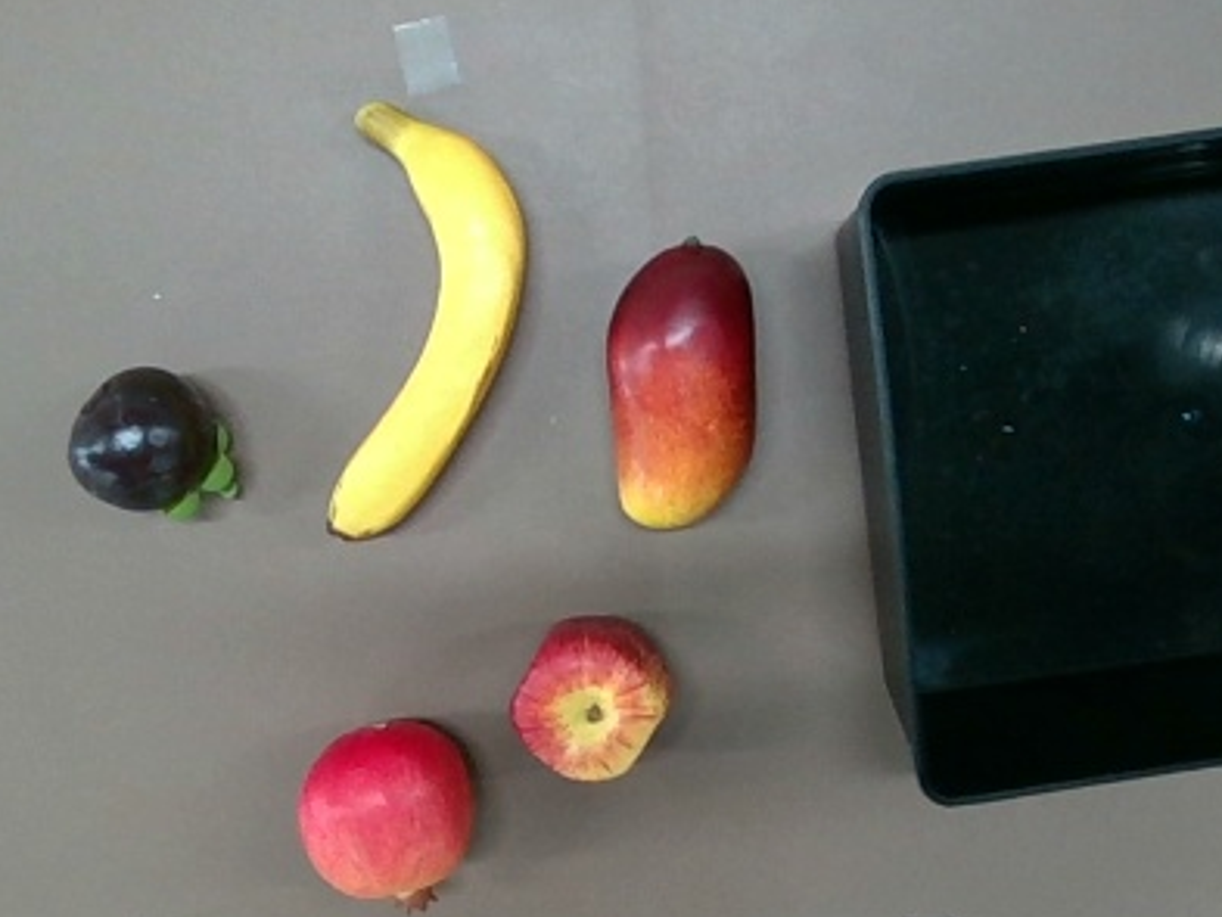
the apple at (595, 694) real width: 6.0 cm
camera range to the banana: 50.9 cm
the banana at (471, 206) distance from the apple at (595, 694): 21.3 cm
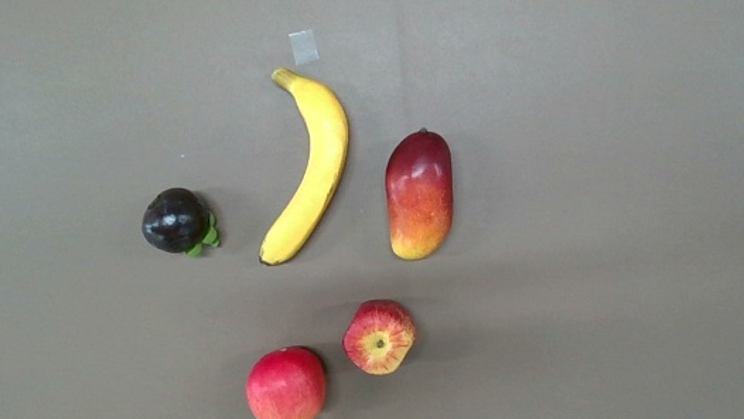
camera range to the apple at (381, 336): 51.5 cm
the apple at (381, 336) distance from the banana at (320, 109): 22.0 cm
